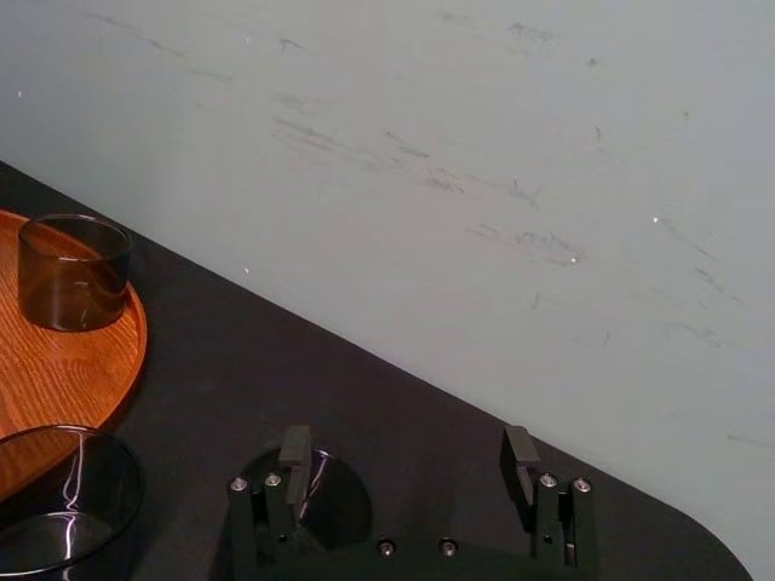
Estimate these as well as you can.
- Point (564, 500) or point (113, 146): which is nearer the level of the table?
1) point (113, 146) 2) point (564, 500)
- 1
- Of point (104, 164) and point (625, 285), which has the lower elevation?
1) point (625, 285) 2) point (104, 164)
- 2
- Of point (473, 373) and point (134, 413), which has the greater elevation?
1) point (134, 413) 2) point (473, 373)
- 2
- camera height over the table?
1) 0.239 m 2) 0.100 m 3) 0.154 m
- 1
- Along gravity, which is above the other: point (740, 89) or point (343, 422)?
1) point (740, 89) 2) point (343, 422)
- 1
